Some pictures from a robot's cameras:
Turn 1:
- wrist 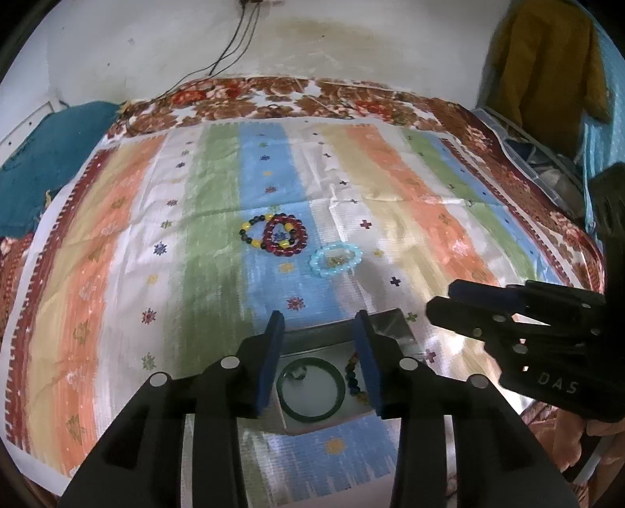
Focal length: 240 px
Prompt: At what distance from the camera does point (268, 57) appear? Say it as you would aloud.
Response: seventy centimetres

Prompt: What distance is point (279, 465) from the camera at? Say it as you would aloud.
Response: seventeen centimetres

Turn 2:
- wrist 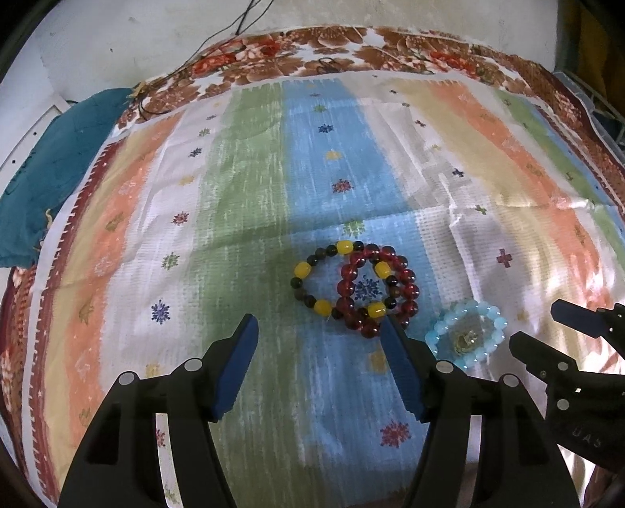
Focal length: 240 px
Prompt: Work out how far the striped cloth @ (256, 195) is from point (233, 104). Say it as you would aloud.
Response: twenty-seven centimetres

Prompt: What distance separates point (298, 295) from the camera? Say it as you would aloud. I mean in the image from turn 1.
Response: thirty-one centimetres

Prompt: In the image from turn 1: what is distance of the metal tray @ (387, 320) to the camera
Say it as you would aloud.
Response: twenty-four centimetres

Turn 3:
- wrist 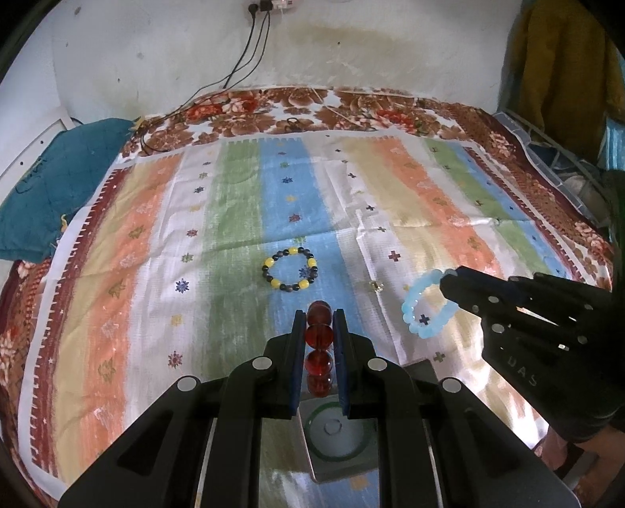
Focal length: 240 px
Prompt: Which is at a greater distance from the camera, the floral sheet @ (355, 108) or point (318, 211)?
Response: the floral sheet @ (355, 108)

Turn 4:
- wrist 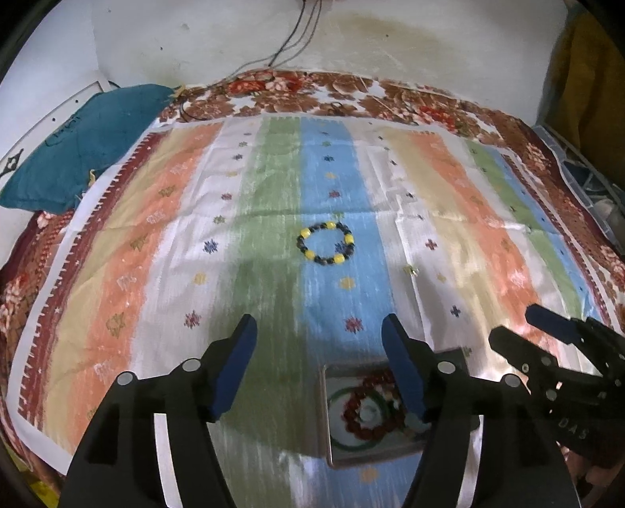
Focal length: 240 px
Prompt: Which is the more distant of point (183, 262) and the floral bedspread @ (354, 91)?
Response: the floral bedspread @ (354, 91)

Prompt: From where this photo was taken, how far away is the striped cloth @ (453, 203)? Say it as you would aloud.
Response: forty-two centimetres

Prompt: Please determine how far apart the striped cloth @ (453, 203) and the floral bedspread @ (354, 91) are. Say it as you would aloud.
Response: fifty-eight centimetres

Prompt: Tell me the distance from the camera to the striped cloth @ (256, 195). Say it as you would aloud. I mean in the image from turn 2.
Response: twenty-six centimetres

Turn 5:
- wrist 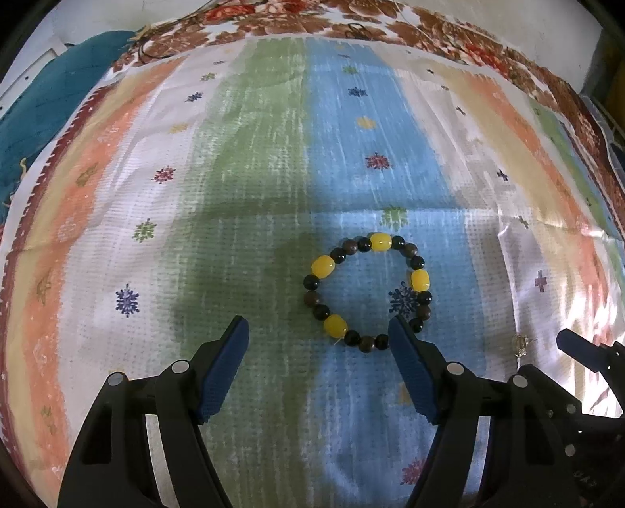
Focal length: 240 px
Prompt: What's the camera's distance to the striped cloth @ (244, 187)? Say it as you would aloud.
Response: seventeen centimetres

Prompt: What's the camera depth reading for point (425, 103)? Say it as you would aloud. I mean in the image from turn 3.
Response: eighty-three centimetres

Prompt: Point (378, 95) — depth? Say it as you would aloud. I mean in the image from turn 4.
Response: seventy-one centimetres

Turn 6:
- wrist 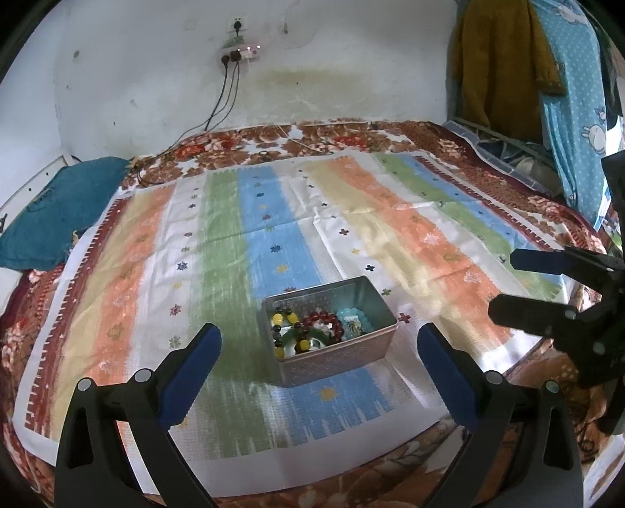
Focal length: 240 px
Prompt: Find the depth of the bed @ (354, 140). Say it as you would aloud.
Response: ninety-seven centimetres

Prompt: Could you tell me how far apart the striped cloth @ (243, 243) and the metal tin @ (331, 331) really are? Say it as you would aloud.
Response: twenty-seven centimetres

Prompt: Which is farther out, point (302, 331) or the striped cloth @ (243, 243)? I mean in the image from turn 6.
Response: the striped cloth @ (243, 243)

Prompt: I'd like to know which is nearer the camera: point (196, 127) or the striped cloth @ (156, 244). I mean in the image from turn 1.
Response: the striped cloth @ (156, 244)

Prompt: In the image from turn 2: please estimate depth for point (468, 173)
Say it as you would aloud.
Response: twenty-four centimetres

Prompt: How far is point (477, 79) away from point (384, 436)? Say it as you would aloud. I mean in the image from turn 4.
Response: one hundred twenty-five centimetres

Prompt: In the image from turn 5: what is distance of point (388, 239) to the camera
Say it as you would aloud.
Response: fifteen centimetres

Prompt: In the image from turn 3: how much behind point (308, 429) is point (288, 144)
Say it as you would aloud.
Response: thirty-nine centimetres

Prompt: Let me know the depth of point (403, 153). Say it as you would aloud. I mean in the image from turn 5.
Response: nineteen centimetres

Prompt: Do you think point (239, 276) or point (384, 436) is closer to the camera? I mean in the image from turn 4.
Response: point (384, 436)

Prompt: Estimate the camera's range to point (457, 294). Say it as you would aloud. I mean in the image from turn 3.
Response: fourteen centimetres

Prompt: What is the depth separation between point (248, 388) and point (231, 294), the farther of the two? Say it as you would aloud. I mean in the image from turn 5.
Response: two centimetres

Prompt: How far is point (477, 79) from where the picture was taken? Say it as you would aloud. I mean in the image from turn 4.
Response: sixty-seven centimetres

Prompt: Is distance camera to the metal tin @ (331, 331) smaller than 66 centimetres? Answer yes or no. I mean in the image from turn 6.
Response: yes

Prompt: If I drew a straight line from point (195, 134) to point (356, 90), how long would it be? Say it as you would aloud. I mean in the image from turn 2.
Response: twenty-nine centimetres

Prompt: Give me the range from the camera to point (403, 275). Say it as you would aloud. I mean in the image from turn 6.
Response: forty-one centimetres

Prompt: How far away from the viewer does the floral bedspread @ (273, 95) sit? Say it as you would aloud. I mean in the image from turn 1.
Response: seventy-four centimetres

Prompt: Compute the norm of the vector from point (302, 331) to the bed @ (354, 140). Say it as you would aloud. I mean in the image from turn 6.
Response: ninety-one centimetres

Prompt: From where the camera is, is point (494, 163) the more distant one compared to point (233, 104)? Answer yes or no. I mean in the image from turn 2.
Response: no

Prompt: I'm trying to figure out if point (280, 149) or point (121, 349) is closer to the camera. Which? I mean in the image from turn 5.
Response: point (121, 349)

